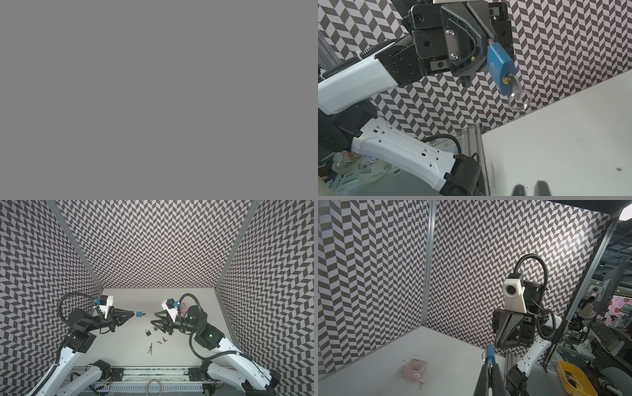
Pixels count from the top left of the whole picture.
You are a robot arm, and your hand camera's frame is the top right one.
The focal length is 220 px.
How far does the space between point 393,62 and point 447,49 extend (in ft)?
0.517

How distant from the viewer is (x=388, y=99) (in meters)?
0.743

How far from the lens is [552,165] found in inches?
22.56

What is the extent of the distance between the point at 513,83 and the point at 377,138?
16.09 inches

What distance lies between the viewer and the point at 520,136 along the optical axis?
0.701 m

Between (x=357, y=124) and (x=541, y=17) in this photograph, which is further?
(x=541, y=17)

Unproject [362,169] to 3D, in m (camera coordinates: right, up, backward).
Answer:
(-0.341, -0.210, -0.808)

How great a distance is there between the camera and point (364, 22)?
2.113ft

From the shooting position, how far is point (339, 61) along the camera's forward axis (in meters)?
0.694

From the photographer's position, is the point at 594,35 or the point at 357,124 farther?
the point at 594,35

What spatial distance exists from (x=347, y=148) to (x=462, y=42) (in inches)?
14.79

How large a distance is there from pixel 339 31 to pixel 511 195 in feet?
2.312

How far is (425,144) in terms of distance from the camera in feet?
1.644

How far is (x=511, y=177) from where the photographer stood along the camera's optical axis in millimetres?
600

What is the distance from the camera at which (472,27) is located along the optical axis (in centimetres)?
16.8

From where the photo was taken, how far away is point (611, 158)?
51.1cm

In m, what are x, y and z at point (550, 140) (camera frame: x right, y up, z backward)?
(0.236, -0.123, -0.638)

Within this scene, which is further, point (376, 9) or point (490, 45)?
point (376, 9)

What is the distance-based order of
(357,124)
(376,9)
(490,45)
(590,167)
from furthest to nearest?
(376,9) > (590,167) > (357,124) > (490,45)

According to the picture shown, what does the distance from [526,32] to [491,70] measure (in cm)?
58.2

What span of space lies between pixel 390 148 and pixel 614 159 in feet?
1.702

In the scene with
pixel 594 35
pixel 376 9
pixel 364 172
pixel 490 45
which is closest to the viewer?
pixel 490 45

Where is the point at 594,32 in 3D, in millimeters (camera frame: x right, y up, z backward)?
(432, 219, -682)
